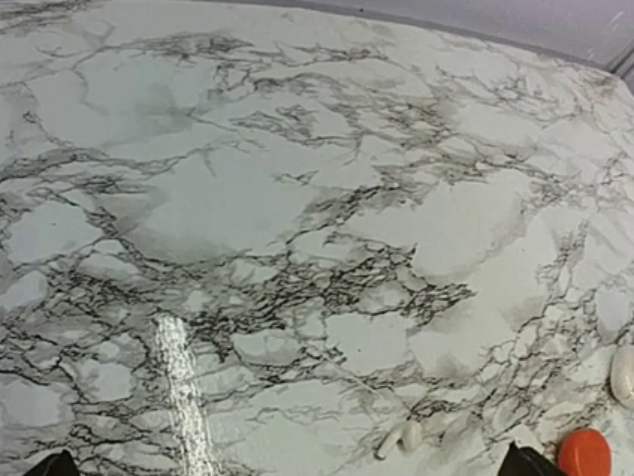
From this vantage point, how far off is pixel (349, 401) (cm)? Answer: 28.5 cm.
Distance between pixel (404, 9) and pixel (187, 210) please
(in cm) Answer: 40.3 cm.
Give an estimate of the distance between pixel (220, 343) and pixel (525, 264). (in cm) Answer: 26.1 cm.
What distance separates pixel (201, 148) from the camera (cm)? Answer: 34.2 cm.
